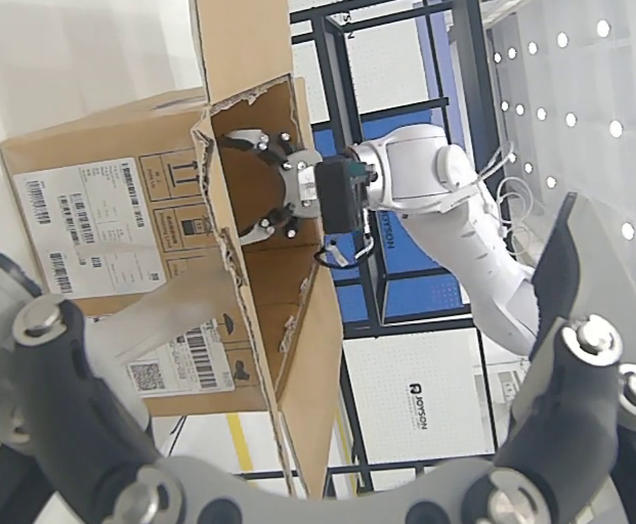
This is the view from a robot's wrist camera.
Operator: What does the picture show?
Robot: A white robot arm reaches its gripper into an open cardboard box, seen from a camera with another gripper's fingers in the foreground.
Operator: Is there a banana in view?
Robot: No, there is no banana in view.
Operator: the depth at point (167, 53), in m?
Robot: 0.59
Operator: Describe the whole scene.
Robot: An open brown cardboard box with white shipping labels is on the left, and a white robot arm with a metal gripper reaches into its opening. Behind them is a black metal frame with white and blue surfaces, and a white area with round lights is at the upper right. Dark grey and metallic gripper fingers fill the bottom of the view.
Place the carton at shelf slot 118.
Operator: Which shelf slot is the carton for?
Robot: The carton goes in shelf slot 118.
